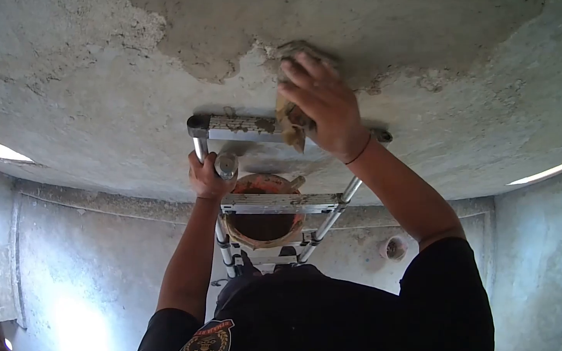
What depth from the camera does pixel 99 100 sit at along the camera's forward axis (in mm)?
337

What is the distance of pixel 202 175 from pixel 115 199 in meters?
1.860

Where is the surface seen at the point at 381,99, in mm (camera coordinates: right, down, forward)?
(173, -128, 365)

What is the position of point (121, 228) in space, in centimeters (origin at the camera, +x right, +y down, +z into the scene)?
(-142.8, 50.8, 176.1)

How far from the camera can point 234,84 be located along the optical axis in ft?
1.104

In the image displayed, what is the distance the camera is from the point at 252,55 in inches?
10.74

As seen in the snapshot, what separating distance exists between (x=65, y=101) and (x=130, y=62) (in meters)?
0.247

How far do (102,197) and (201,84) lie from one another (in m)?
2.087

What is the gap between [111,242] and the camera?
1.722m

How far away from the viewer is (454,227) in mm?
318

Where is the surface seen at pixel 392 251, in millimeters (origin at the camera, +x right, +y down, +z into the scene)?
(1100, 767, 2083)

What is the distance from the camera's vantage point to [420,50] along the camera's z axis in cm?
23.2

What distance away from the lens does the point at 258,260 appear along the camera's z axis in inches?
47.28

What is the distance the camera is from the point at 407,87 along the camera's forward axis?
0.320 meters

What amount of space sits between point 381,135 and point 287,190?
0.453m

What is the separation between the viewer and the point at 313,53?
10.05 inches
